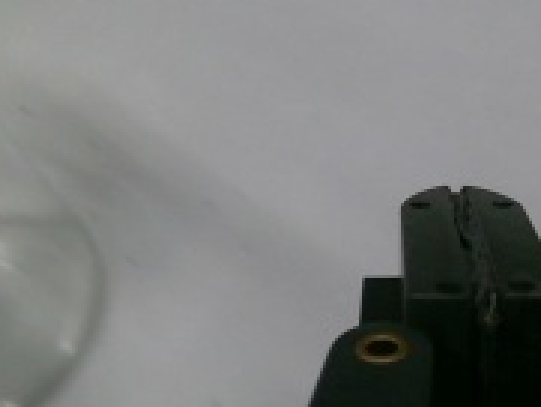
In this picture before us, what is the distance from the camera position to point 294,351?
0.567 feet

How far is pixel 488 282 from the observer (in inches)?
3.02

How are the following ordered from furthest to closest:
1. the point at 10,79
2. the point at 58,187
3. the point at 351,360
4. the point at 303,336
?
1. the point at 10,79
2. the point at 58,187
3. the point at 303,336
4. the point at 351,360

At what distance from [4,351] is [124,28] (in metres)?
0.14

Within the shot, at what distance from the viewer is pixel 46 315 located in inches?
7.91

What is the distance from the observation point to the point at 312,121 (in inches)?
8.63

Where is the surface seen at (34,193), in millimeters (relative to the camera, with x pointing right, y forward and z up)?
(-76, 232, 4)

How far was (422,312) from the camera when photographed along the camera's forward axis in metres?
0.07

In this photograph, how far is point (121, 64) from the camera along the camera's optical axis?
0.865ft

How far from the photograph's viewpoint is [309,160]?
0.21 m

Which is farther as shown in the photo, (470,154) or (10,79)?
(10,79)

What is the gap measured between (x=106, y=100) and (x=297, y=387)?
0.450ft

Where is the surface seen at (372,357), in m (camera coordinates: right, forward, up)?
(0.011, 0.070, -0.017)

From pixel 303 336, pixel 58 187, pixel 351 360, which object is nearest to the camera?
pixel 351 360

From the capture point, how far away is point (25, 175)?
0.785ft

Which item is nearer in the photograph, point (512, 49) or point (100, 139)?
point (512, 49)

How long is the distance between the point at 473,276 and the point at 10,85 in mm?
234

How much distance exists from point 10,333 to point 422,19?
170 mm

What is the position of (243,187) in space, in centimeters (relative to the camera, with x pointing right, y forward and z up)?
(-0.7, 21.1, 0.5)

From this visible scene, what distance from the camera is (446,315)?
0.07 meters

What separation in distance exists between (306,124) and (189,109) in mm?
45

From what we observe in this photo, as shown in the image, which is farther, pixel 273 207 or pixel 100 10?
pixel 100 10

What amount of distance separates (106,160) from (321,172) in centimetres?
7.6
